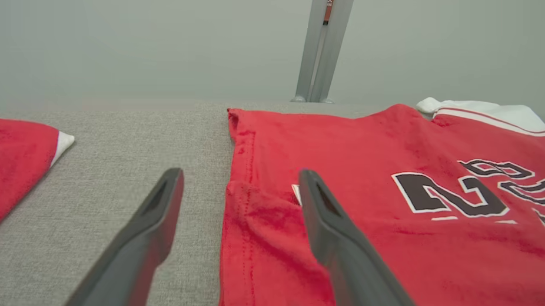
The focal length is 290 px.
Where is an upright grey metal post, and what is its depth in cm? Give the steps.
Location: (326, 32)
Endpoints: (308, 26), (343, 34)
Size in pixels = sqrt((343 - 308)**2 + (34 - 26)**2) = 36 px
Physical size ~ 7.6 cm
Distance = focal length * physical size / size in pixels = 290 * 7.6 / 36 = 61.2 cm
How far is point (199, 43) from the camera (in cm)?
60.8
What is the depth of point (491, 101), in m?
0.682
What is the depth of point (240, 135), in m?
0.251
